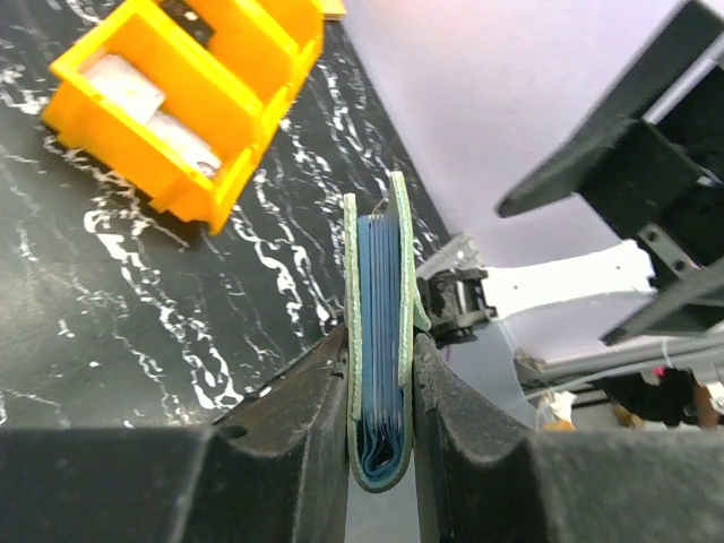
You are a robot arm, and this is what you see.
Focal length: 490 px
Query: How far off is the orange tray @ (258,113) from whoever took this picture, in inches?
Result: 20.0
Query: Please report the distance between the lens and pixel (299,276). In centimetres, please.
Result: 58.1
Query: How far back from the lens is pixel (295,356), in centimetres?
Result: 54.2
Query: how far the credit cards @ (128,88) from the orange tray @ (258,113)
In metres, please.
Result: 0.120
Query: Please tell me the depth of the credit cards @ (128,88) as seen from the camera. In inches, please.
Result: 18.5
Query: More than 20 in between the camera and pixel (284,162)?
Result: Yes
